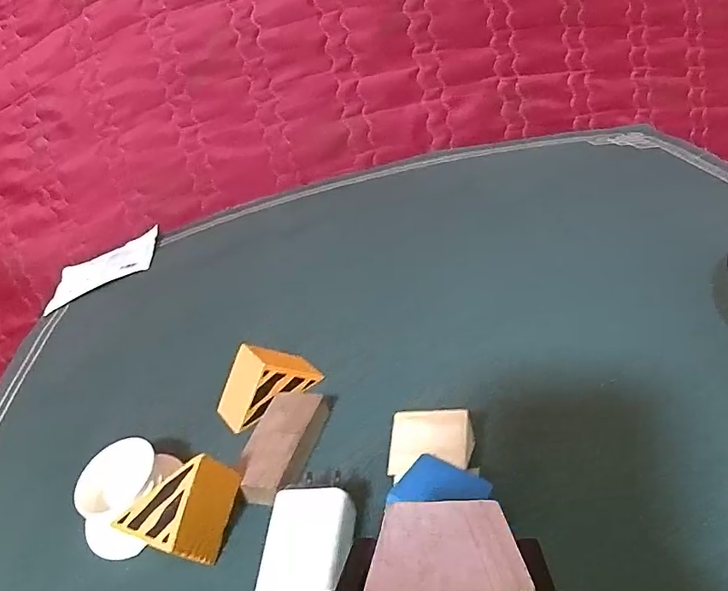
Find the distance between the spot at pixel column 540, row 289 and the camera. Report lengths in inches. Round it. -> 12
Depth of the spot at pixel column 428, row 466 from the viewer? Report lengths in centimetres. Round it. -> 18
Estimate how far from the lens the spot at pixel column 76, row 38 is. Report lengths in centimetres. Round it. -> 54
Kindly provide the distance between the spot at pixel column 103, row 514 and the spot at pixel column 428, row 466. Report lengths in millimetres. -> 150
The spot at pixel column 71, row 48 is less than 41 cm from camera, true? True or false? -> false
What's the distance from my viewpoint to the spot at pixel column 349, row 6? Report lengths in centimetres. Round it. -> 57
